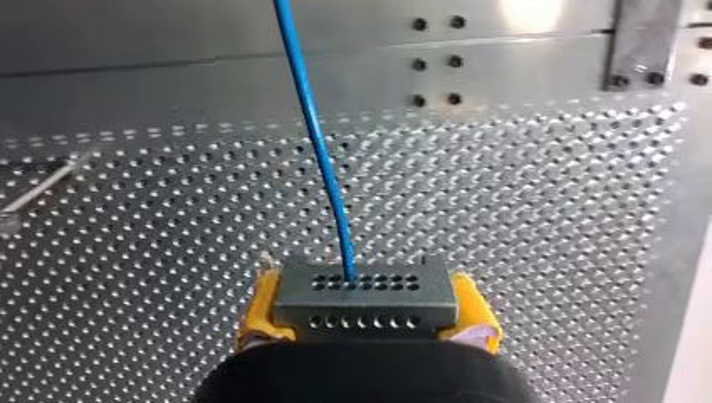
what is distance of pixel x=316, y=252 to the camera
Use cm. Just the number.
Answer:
48.7
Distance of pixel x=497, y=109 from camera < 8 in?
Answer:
no
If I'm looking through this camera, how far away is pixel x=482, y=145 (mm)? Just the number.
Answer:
449
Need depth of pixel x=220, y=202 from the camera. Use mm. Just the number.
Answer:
460
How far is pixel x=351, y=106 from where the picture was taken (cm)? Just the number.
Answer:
42.9
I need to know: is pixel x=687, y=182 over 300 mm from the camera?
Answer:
yes
